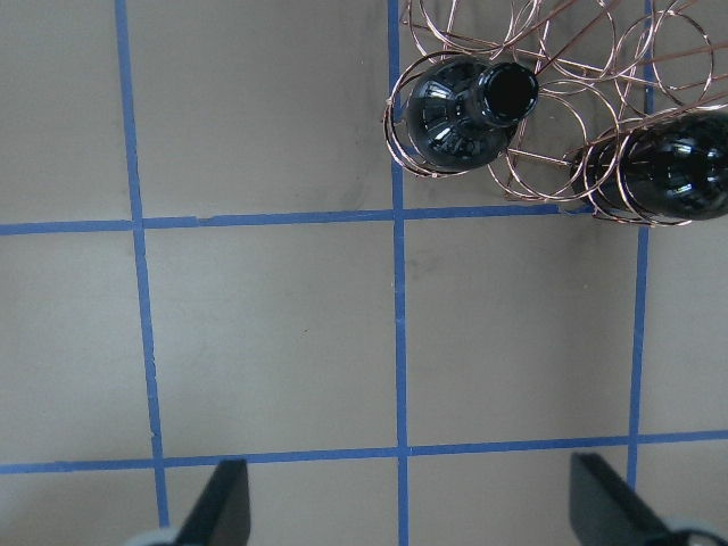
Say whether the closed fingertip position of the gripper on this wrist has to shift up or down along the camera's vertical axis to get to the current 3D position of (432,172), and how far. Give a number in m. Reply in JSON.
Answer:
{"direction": "up", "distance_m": 0.134}

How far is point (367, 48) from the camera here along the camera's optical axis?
0.476 meters

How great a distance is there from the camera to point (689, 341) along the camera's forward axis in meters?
0.529

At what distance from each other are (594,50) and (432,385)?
1.143ft

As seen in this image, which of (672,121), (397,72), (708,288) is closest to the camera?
(672,121)

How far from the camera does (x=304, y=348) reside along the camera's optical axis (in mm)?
517

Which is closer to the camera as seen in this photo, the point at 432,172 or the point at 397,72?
the point at 432,172

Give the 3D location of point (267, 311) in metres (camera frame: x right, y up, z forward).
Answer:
(-0.095, -0.037, 0.510)

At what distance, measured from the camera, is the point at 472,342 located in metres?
0.521

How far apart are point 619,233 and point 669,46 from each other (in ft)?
0.580

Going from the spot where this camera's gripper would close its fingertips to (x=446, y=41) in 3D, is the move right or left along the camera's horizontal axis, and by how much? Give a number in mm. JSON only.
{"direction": "right", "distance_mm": 46}

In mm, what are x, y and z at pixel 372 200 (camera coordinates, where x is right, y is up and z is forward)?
(6, 68, 497)

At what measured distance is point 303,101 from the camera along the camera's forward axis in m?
0.481

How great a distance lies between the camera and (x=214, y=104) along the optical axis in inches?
18.87

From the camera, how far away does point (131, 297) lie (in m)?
0.504

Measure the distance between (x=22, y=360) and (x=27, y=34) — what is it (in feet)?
0.987

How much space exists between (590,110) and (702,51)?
111mm

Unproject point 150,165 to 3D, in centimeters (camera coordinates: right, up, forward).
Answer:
(-19.8, 9.9, 48.6)

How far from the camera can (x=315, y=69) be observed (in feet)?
1.566

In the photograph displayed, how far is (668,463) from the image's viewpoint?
0.548 m

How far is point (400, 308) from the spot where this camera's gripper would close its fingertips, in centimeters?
35.5

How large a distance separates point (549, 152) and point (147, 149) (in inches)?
14.65

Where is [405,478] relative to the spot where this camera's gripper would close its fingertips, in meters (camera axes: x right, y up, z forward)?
(0.028, -0.152, 0.381)

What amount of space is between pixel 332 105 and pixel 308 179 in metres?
0.070

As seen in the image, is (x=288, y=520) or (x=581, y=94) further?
(x=288, y=520)

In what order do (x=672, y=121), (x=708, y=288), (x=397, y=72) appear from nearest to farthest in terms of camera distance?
(x=672, y=121)
(x=397, y=72)
(x=708, y=288)

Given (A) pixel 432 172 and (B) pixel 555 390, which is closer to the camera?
(A) pixel 432 172
